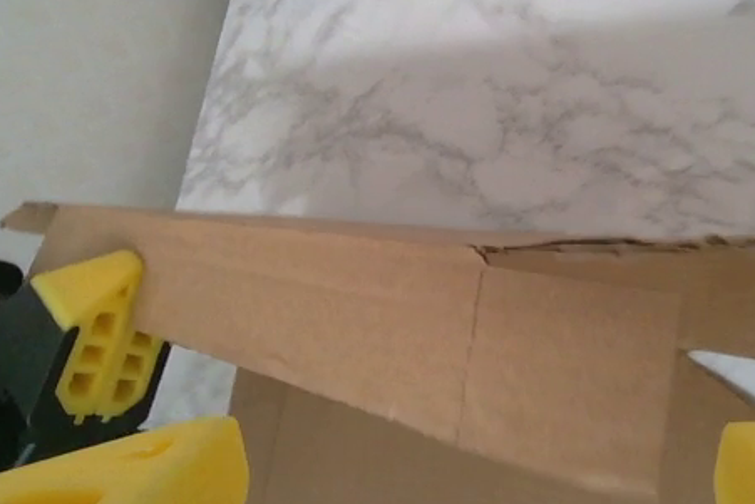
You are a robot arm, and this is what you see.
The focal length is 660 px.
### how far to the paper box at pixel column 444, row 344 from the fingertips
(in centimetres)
Distance is 7.7 centimeters.

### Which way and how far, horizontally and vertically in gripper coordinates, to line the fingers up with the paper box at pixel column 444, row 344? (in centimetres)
It's 1.0 centimeters to the left and 3.3 centimeters down.

